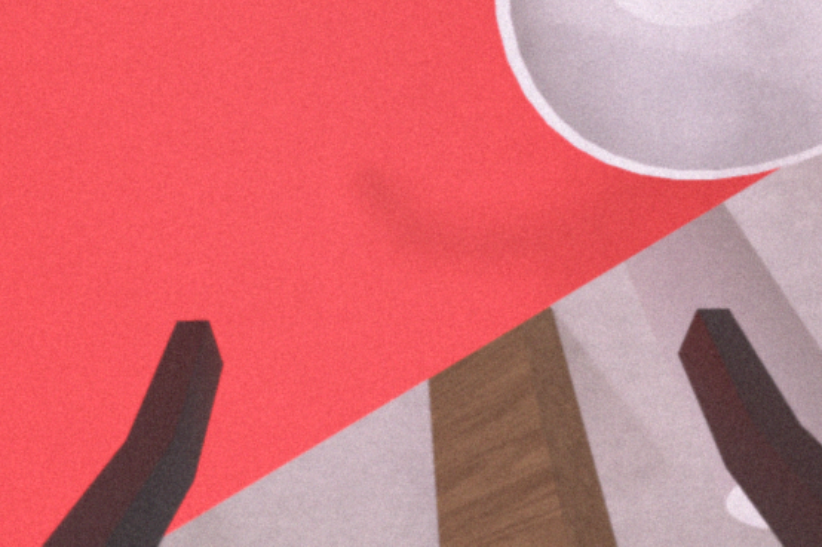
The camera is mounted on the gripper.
After a 4 centimeters push forward along its pointing axis, is the end effector still shy of the spot at <153, 360>?
A) No
B) Yes
=> B
fingers to the spot at <693, 156> how far
A) 15.3 centimeters
B) 5.2 centimeters
C) 8.9 centimeters
D) 26.1 centimeters
=> C
In this wrist-cam shot, is the spot at <153, 360> on the left or the right side of the fingers?
A) left
B) right
=> A
